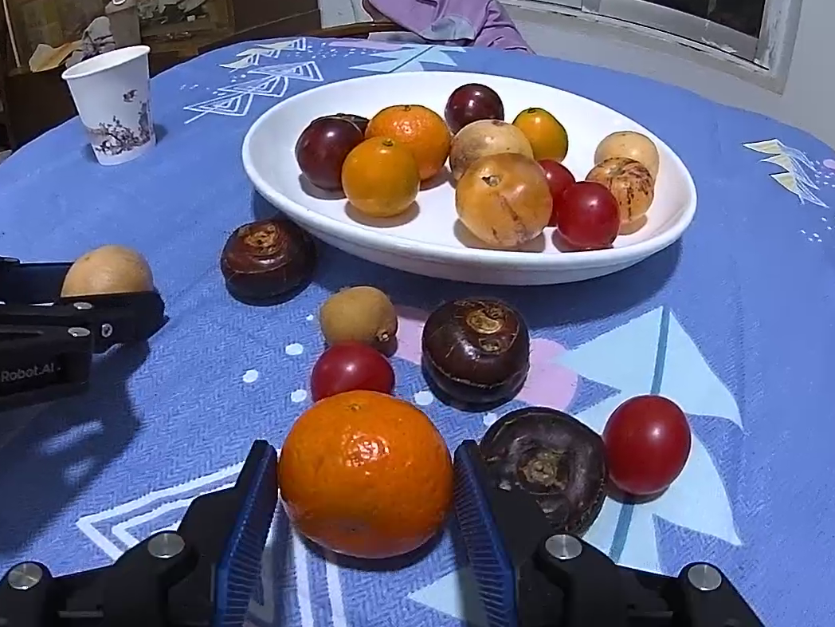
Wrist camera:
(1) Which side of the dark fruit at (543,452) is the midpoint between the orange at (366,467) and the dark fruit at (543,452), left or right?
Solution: left
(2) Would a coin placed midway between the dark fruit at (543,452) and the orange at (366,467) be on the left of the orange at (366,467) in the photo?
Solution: no
